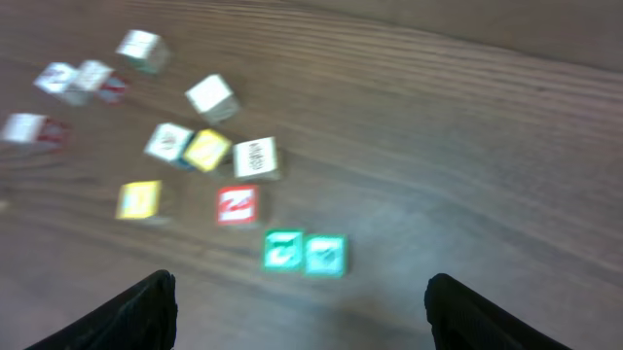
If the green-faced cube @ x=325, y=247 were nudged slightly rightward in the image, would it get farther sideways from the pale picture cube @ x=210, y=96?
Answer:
Yes.
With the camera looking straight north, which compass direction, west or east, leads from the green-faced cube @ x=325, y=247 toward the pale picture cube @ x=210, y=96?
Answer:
West.
